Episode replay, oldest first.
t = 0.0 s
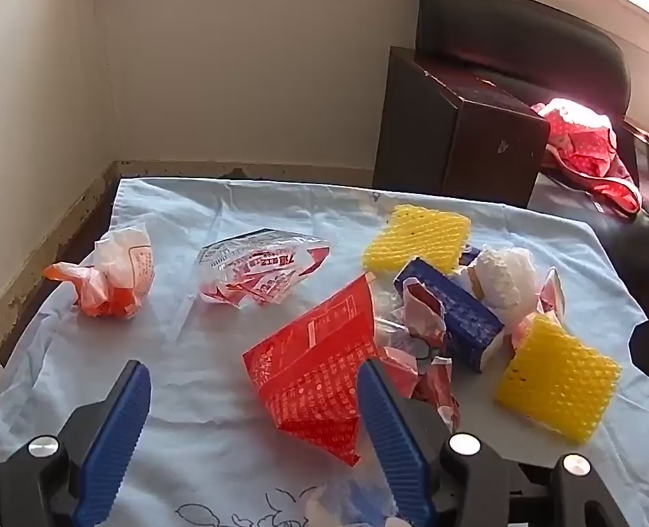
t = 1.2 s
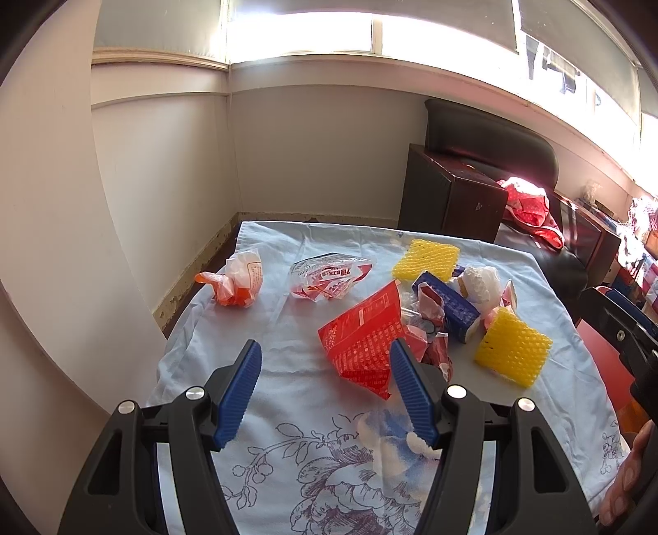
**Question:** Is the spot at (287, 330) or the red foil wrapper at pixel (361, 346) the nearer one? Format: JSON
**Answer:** {"result": "red foil wrapper at pixel (361, 346)"}

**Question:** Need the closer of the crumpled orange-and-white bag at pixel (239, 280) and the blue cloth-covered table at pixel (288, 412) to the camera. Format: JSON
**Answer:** {"result": "blue cloth-covered table"}

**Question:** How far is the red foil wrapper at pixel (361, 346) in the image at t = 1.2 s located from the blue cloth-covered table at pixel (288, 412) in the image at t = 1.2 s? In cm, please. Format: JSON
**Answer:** {"result_cm": 7.8}

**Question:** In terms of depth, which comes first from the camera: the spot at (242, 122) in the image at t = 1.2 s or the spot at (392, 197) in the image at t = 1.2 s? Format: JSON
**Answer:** {"result": "spot at (242, 122) in the image at t = 1.2 s"}

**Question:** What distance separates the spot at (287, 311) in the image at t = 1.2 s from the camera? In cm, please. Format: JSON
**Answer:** {"result_cm": 26.7}

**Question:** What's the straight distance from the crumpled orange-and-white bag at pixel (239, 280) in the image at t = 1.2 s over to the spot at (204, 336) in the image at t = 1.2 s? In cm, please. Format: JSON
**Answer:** {"result_cm": 6.7}

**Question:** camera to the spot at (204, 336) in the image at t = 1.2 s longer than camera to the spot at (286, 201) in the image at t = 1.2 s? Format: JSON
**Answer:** {"result": false}

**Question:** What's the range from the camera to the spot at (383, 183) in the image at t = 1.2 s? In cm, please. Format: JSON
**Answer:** {"result_cm": 127.2}

